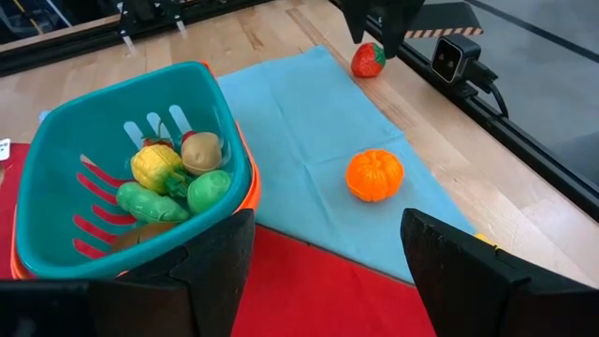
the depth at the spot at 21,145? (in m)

0.415 m

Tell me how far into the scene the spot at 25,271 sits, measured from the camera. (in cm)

19.1 cm

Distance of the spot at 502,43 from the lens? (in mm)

1941 mm

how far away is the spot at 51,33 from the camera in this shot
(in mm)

678 mm

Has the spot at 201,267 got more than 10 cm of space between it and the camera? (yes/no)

no

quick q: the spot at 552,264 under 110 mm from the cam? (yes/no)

no

